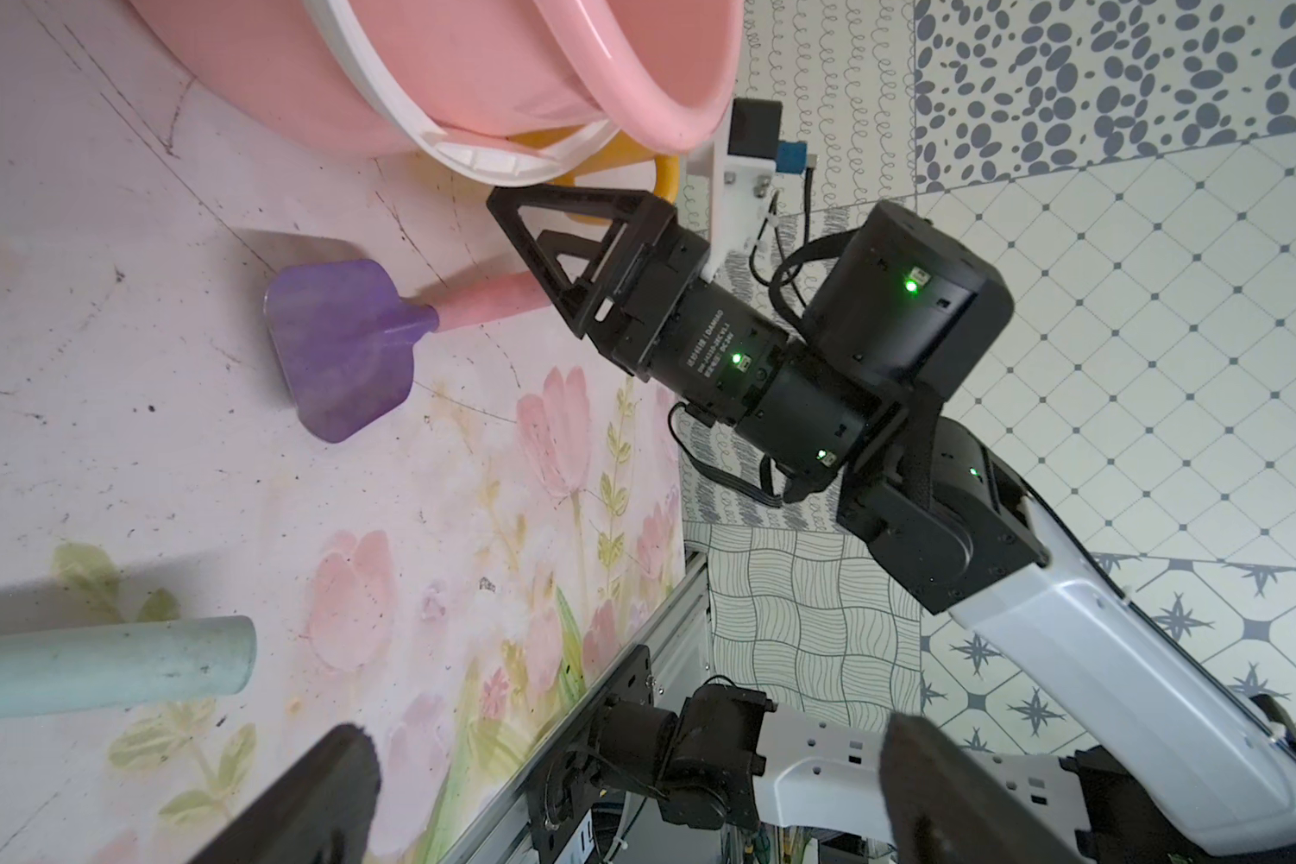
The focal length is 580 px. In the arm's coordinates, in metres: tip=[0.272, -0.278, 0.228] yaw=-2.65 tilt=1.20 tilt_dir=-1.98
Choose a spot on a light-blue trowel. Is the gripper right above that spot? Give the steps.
Light-blue trowel: at (37, 672)
Where the gripper would land: (94, 645)
Gap right in the picture ≈ -0.012 m
Gap up in the picture ≈ -0.006 m
Picture right, in the arm's axes = (cos(yaw), sin(yaw)) = (cos(-2.65), sin(-2.65)) = (-0.882, -0.472)
Picture up, in the arm's axes = (-sin(yaw), cos(yaw)) = (0.472, -0.882)
Move = gap right * picture right + gap up * picture up = -0.012 * (-0.882, -0.472) + (-0.006) * (0.472, -0.882) = (0.008, 0.011) m
Target = tip + move = (0.272, -0.278) + (0.008, 0.011) = (0.280, -0.267) m
Length of the move = sqrt(0.008^2 + 0.011^2) = 0.014 m
Lined up (within 0.02 m)? 0.014 < 0.02, so yes
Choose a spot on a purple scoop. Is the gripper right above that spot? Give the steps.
Purple scoop: at (340, 350)
Where the gripper would land: (94, 645)
Gap right in the picture ≈ 0.086 m
Gap up in the picture ≈ 0.109 m
Picture right, in the arm's axes = (cos(yaw), sin(yaw)) = (cos(-2.65), sin(-2.65)) = (-0.882, -0.472)
Picture up, in the arm's axes = (-sin(yaw), cos(yaw)) = (0.472, -0.882)
Move = gap right * picture right + gap up * picture up = 0.086 * (-0.882, -0.472) + 0.109 * (0.472, -0.882) = (-0.024, -0.137) m
Target = tip + move = (0.272, -0.278) + (-0.024, -0.137) = (0.248, -0.415) m
Length of the move = sqrt((-0.024)^2 + (-0.137)^2) = 0.139 m
Lined up (within 0.02 m)? 0.139 >= 0.02, so no
